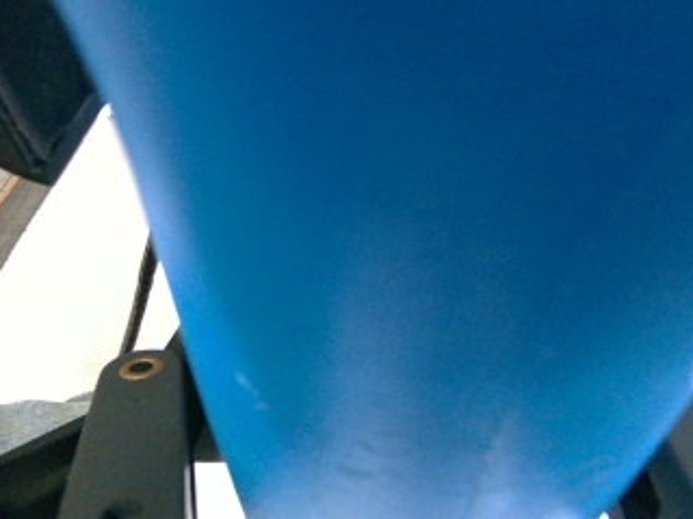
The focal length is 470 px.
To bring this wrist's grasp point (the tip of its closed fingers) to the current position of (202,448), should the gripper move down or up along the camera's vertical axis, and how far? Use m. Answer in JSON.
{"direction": "down", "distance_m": 0.025}

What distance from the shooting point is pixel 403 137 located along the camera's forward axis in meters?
0.037

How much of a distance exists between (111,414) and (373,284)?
1.96 inches

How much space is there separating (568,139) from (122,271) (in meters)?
1.245

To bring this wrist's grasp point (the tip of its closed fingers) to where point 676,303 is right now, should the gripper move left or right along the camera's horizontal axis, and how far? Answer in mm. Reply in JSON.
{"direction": "right", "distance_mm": 28}

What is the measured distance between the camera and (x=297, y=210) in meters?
0.042

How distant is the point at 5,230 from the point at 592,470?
1500 mm

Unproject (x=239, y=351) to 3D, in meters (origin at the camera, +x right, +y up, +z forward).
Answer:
(-0.013, -0.011, 0.057)

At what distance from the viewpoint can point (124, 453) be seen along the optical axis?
0.208 ft

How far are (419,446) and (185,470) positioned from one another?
0.031 metres

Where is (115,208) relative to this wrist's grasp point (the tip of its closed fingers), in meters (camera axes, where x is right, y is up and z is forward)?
(-0.658, 0.150, 1.193)

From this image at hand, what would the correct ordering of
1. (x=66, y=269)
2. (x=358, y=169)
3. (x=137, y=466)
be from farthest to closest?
(x=66, y=269) → (x=137, y=466) → (x=358, y=169)

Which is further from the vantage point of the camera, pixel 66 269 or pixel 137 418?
pixel 66 269

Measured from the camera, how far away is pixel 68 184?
1373mm

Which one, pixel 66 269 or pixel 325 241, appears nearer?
pixel 325 241

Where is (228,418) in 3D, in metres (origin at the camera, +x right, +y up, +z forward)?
(-0.017, -0.023, 0.068)

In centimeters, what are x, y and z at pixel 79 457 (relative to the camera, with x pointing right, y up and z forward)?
(-3.6, -2.7, 6.2)

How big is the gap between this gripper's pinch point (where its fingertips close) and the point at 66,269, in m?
1.241

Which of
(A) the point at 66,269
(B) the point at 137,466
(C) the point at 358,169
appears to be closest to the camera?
(C) the point at 358,169

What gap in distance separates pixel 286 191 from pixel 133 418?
4.9 centimetres

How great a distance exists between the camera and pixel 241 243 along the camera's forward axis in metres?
0.046

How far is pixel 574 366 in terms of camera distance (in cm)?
5.2

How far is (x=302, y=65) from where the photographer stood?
35mm

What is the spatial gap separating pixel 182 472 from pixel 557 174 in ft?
0.187

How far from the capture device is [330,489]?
0.069 meters

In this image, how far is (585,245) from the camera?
0.043m

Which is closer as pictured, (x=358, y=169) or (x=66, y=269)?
(x=358, y=169)
